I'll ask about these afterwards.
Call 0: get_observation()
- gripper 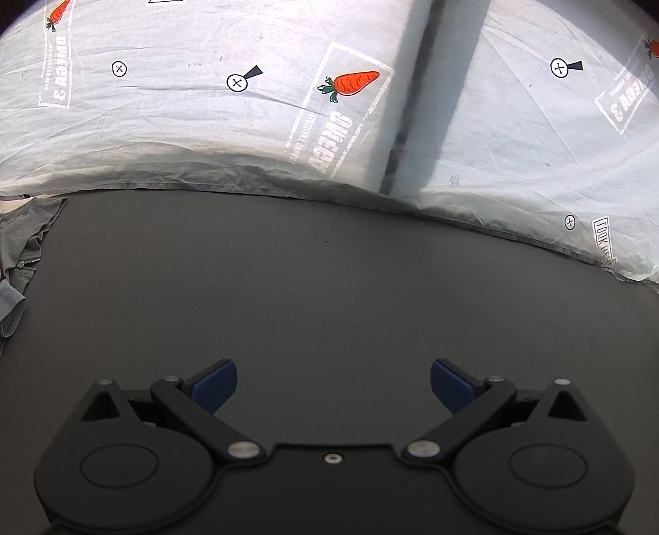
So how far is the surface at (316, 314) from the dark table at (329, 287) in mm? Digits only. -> 35
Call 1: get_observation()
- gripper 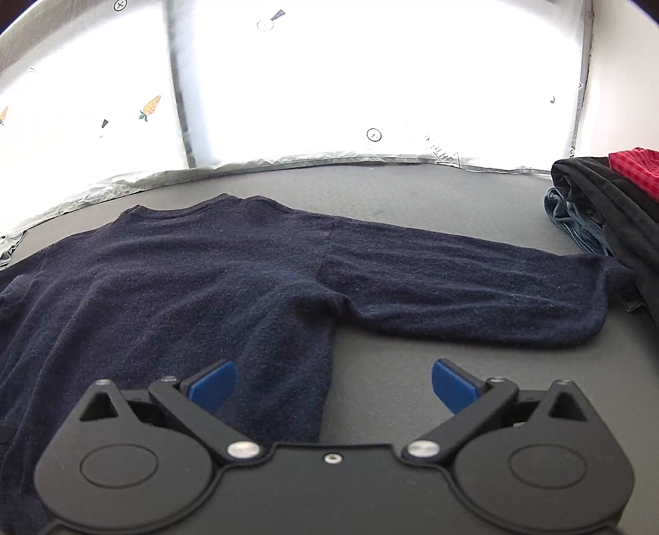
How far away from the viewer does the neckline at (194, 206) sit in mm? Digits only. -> 426
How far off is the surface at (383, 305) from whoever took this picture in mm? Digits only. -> 278
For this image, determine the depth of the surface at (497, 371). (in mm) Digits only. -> 231
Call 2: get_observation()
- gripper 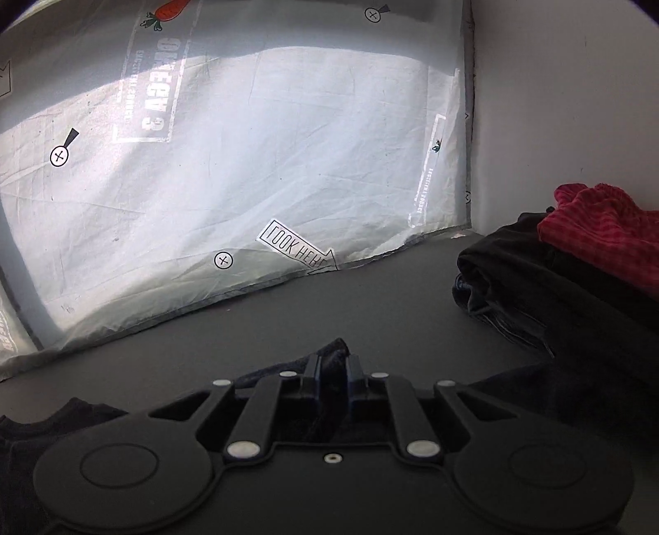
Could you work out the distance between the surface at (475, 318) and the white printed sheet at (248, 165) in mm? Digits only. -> 380
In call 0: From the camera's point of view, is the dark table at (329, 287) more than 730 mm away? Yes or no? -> No
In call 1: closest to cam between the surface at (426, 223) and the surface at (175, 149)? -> surface at (426, 223)
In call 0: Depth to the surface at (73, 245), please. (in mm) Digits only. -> 293
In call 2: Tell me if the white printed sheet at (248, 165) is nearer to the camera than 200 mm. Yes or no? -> No
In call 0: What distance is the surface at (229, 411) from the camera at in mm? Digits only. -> 213
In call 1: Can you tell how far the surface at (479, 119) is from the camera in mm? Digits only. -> 514
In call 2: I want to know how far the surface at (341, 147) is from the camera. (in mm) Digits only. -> 441
